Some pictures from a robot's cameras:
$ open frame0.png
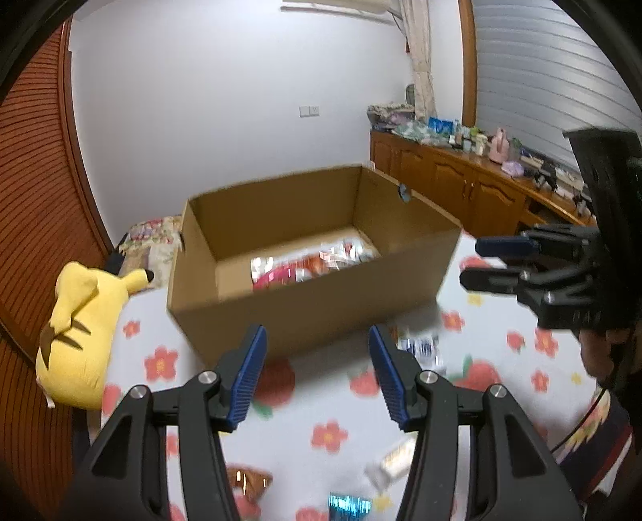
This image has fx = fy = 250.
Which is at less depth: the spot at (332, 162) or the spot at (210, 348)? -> The spot at (210, 348)
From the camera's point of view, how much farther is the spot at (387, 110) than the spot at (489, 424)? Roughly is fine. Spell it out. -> One hundred sixty-four centimetres
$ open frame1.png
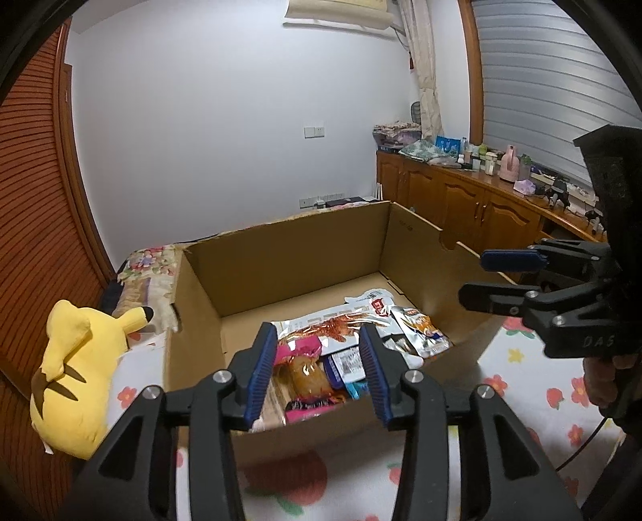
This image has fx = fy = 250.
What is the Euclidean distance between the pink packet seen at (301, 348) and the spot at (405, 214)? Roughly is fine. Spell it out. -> Twenty-two centimetres
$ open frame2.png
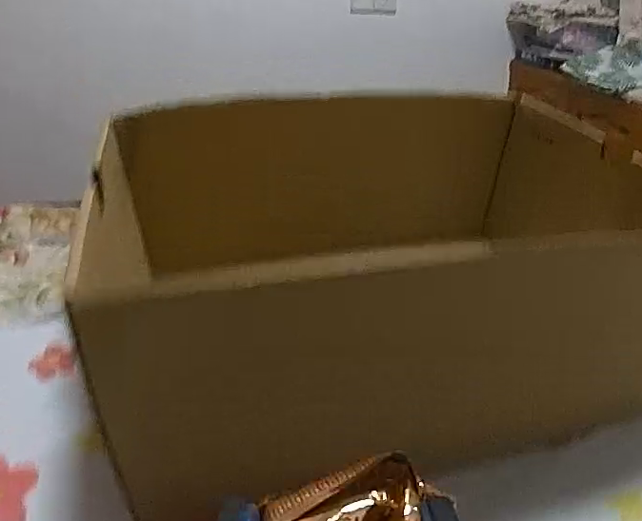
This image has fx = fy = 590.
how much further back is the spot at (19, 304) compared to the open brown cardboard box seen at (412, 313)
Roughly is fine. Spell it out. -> Seventy centimetres
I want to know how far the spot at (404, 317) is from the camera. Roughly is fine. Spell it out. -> Twenty centimetres
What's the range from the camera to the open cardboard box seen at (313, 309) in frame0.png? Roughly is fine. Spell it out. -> Twenty-two centimetres
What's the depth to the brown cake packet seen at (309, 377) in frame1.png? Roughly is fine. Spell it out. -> Twenty-three centimetres
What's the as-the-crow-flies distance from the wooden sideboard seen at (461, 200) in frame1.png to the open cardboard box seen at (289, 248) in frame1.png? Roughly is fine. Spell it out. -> One hundred forty-two centimetres
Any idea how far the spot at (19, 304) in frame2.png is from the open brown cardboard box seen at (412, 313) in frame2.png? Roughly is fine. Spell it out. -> Eighty-nine centimetres
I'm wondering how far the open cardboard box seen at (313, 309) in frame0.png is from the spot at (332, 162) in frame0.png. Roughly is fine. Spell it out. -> Two hundred eleven centimetres
